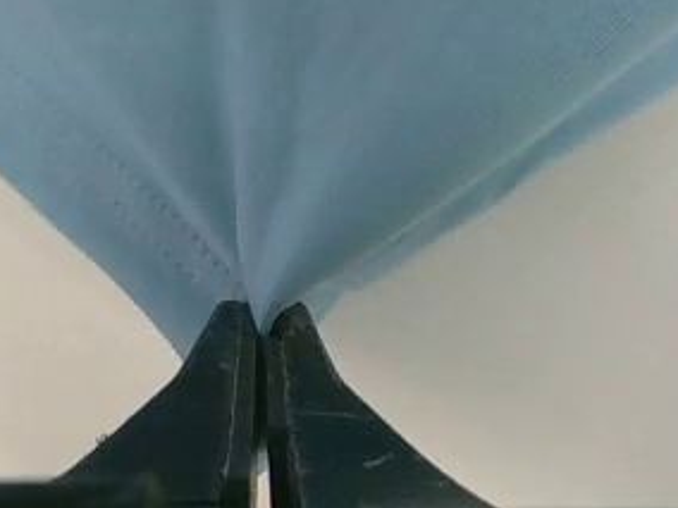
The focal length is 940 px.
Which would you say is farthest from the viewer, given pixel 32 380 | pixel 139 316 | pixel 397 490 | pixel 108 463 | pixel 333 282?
pixel 32 380

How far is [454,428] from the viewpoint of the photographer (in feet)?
0.635

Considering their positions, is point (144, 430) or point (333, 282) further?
point (333, 282)

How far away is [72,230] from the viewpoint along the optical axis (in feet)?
0.662

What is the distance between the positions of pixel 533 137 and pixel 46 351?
136 millimetres

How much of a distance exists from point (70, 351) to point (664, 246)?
14.1cm

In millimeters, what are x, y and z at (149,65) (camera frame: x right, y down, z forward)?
(-36, -36, 173)

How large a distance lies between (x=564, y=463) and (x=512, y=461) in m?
0.010

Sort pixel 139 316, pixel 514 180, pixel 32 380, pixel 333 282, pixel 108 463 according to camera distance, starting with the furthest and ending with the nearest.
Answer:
1. pixel 32 380
2. pixel 139 316
3. pixel 333 282
4. pixel 514 180
5. pixel 108 463

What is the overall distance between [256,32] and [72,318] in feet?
0.301

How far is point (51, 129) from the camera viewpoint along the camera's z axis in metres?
0.191

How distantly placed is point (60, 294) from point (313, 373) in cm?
12.1

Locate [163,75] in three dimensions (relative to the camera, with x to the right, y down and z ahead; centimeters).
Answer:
(-3.3, -3.4, 17.3)

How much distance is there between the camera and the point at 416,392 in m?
0.191

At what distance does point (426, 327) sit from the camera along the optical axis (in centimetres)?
18.0

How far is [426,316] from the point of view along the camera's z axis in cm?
17.9

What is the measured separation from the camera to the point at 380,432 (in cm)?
9.4

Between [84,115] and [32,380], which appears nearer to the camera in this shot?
[84,115]

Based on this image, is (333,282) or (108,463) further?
(333,282)

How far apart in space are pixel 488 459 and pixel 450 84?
0.265ft

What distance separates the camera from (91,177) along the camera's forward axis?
7.60 inches

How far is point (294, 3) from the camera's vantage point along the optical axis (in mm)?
157

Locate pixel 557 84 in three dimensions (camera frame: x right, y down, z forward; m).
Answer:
(0.034, -0.027, 0.149)
